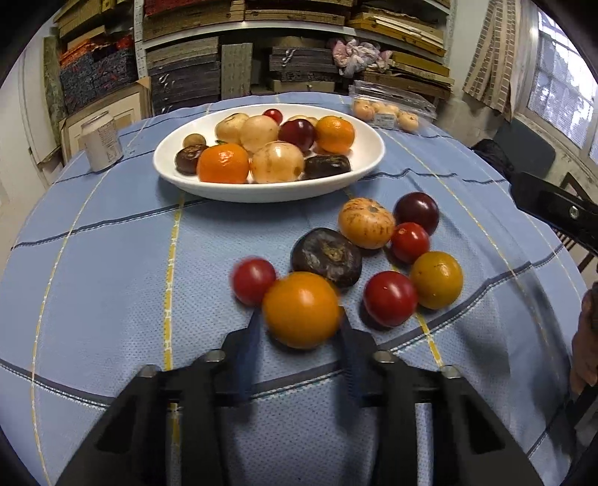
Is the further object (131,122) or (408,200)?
(131,122)

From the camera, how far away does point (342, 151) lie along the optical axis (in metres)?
0.241

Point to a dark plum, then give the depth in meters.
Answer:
(416,213), 0.159 meters

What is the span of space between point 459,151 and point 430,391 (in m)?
0.478

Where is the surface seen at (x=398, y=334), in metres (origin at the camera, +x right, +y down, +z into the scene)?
(0.061, 0.049, 0.127)

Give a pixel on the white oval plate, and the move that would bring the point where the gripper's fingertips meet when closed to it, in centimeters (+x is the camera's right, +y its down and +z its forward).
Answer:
(364, 156), offset (7.1, -14.3, 9.9)

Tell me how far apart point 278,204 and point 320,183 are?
0.170 feet

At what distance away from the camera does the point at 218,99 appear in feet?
3.291

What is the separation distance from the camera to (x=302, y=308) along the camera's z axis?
9.8 cm

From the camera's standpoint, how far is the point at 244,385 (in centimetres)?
6.9

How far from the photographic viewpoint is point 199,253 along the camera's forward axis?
15.7 centimetres

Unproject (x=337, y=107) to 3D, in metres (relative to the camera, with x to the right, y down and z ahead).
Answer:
(0.081, -0.319, 0.423)

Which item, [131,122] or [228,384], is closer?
[228,384]

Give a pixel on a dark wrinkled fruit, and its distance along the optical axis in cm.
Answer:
(326, 256), 13.3 cm

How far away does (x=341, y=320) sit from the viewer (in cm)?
10.6

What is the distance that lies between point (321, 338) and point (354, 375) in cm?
3.2

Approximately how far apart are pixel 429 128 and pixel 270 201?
1.566 feet

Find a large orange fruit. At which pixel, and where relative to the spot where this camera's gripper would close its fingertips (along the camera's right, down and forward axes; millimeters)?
(301, 309), offset (1, -11, -32)

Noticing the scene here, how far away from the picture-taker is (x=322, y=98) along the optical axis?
0.458 metres

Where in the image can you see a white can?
(102,140)

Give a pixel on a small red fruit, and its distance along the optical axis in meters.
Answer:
(254, 280), 0.120 meters

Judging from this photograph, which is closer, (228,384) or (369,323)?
(228,384)

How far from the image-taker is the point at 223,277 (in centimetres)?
14.6
